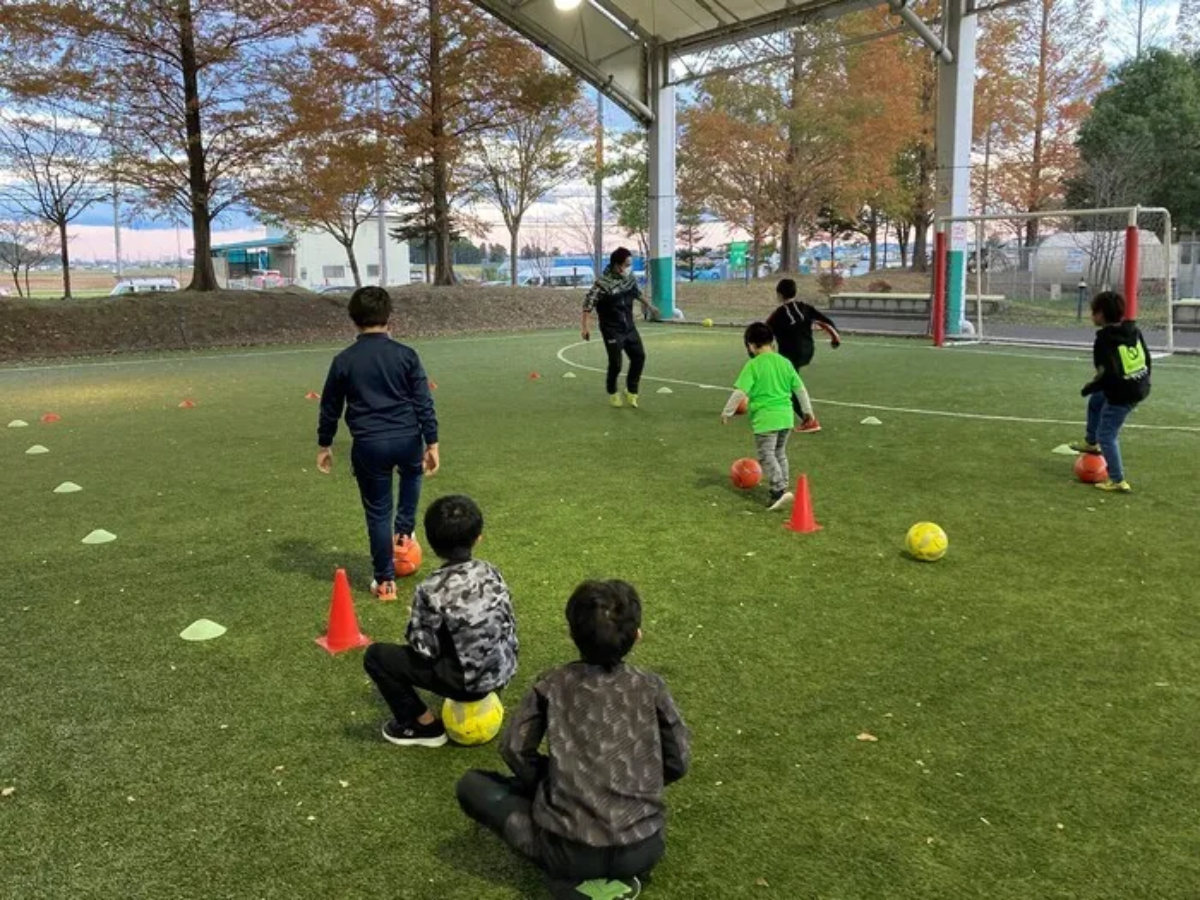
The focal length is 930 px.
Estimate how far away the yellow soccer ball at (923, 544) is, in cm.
555.5
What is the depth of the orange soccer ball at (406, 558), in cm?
543.0
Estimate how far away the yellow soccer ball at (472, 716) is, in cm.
352.3
